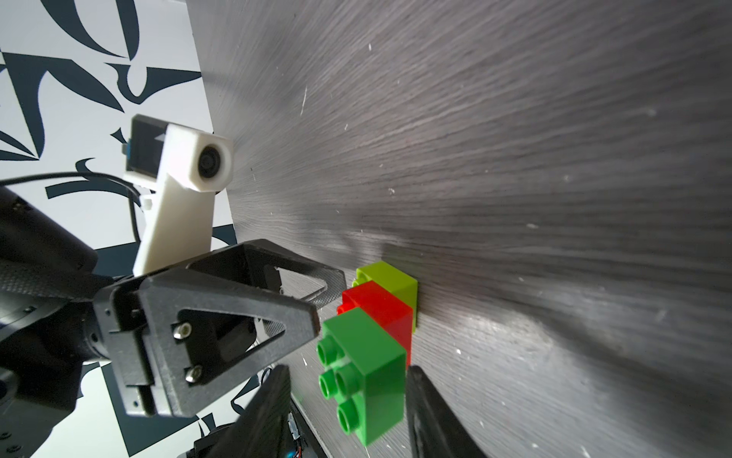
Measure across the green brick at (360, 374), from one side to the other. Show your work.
True size ≈ 3.5 cm
Edge pixels: (324, 395), (405, 350)
Size in pixels = √((405 − 324)² + (395 − 350)²) = 93 px
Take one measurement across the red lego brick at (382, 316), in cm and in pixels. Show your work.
True size ≈ 3.7 cm
Edge pixels: (347, 290), (411, 338)
Size in pixels = √((411 − 347)² + (338 − 290)²) = 80 px
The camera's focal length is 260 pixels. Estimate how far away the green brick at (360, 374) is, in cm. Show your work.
Depth = focal length × true size ÷ size in pixels = 260 × 3.5 ÷ 93 = 9.8 cm
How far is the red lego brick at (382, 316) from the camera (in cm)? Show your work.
Depth = focal length × true size ÷ size in pixels = 260 × 3.7 ÷ 80 = 12.0 cm
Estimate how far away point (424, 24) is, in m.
0.11
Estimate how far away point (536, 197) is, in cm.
8.7
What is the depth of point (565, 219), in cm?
8.1
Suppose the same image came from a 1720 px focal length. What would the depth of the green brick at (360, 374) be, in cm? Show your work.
Depth = focal length × true size ÷ size in pixels = 1720 × 3.5 ÷ 93 = 64.7 cm
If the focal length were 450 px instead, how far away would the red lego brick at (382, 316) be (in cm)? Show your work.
Depth = focal length × true size ÷ size in pixels = 450 × 3.7 ÷ 80 = 20.8 cm
